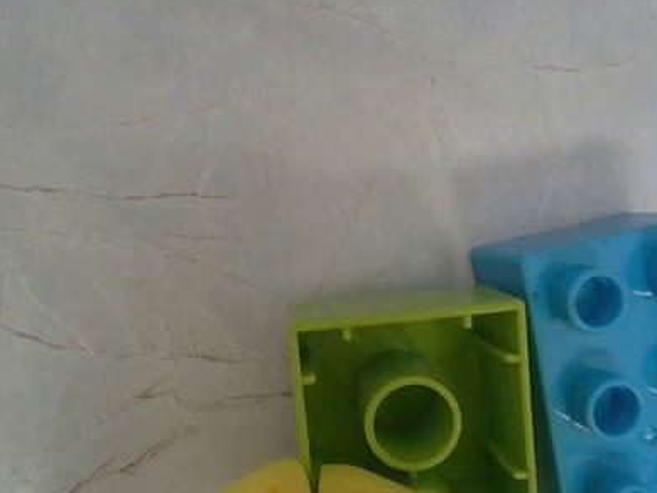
**Check: the lime green lego @ (411, 402) nearer than 0.2 meters to camera?**
yes

**How far is the light blue lego @ (644, 436) from me, looking through this camera? In meters, please.**
0.10

**Distance of the spot at pixel (10, 341) from the lens? In meters, please.**
0.10

**Distance of the spot at pixel (458, 382) from the lens? In meters, please.**
0.11

**Tell me how far into the scene the spot at pixel (238, 102) sits, measured from the camera. In meters, please.**
0.11

**Need depth of the spot at pixel (502, 439) from the camera. In meters, please.**
0.10

